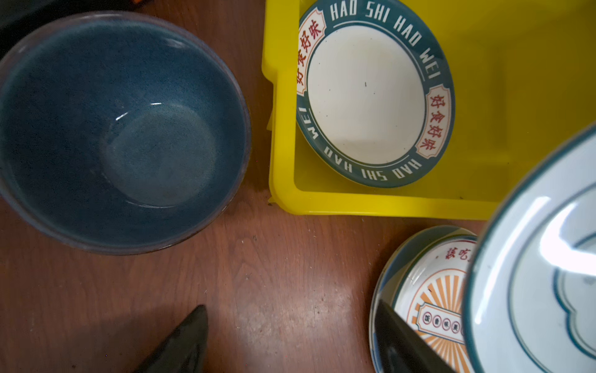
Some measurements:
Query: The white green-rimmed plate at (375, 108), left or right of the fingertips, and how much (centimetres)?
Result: That's 9.5 cm right.
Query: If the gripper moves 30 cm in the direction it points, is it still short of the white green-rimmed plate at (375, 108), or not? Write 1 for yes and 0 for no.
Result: 0
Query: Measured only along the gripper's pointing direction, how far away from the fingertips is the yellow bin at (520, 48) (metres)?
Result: Looks like 0.280 m.
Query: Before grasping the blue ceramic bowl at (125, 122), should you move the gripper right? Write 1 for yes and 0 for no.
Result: 0
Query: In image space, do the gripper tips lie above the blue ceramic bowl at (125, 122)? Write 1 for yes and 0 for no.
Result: 0.
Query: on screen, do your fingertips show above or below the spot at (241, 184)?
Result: The fingertips appear below the spot at (241, 184) in the picture.
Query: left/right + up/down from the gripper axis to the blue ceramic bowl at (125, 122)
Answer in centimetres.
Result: It's 13.8 cm left and 5.9 cm up.
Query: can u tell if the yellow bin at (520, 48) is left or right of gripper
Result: The yellow bin at (520, 48)? right.
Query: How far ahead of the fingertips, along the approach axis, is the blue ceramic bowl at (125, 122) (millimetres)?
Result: Something like 122 mm.
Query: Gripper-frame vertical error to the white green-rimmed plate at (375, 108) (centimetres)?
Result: Go 6.3 cm up.
